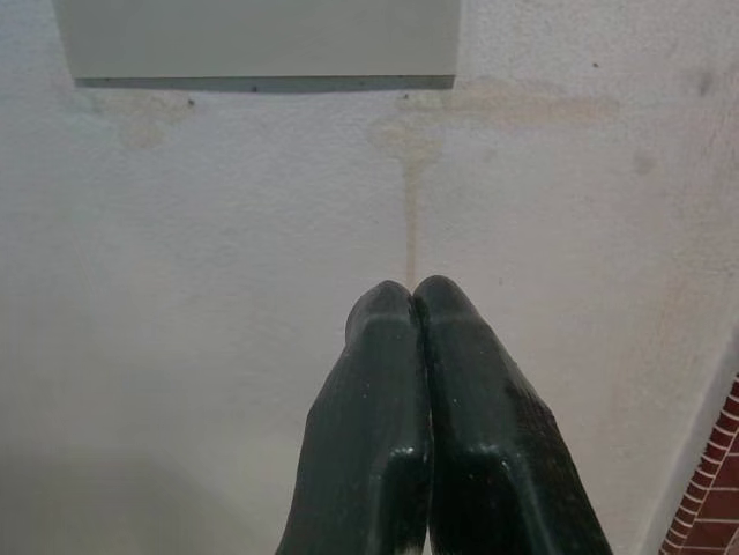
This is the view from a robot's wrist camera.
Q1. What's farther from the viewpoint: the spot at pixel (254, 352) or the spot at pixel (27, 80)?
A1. The spot at pixel (254, 352).

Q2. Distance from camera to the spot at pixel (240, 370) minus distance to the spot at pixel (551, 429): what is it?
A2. 0.402 m.

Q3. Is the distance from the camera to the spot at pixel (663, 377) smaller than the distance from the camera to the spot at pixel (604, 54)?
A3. Nope.

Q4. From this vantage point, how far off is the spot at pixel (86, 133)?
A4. 0.369 m.

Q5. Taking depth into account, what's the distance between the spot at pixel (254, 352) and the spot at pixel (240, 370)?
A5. 0.029 m.

